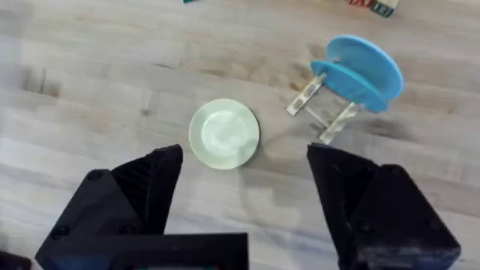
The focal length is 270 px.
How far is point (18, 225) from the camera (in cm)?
48.4
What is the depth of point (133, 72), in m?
0.470
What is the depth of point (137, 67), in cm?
47.0
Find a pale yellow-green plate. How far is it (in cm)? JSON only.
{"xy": [223, 132], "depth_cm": 44.4}
